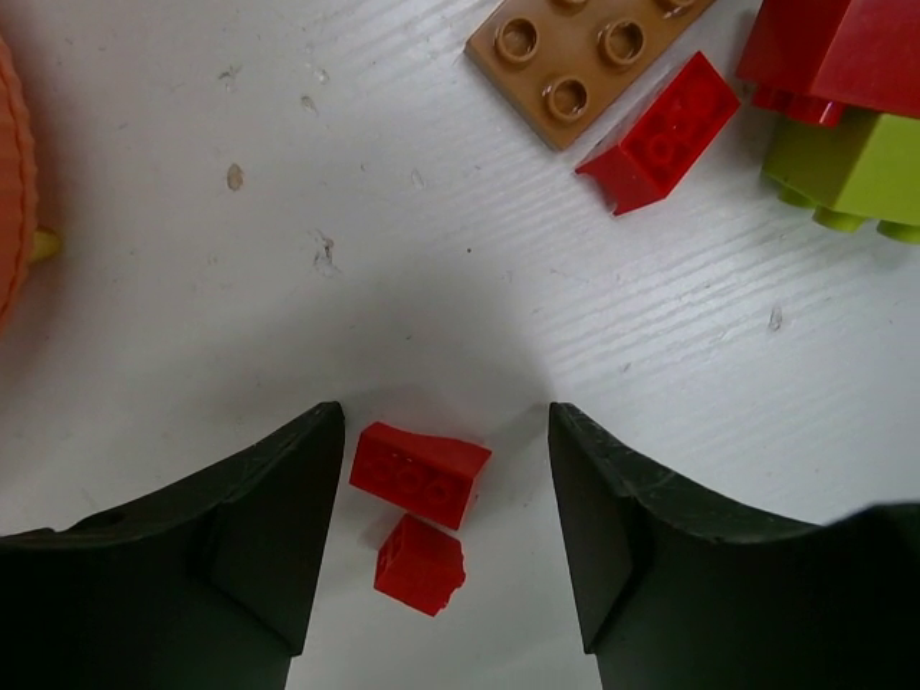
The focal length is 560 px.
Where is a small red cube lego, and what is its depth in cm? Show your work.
Location: (420, 559)
Opposite edges: (382, 547), (460, 586)
Apparent size = √((460 − 382)² + (586 − 547)²) = 87 px
True size ≈ 2.4 cm
Distance from the camera = focal length × true size / apparent size = 560 × 2.4 / 87 = 15.4 cm
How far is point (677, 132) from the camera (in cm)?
12.3
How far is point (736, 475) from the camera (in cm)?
16.6
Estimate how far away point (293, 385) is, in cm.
14.9
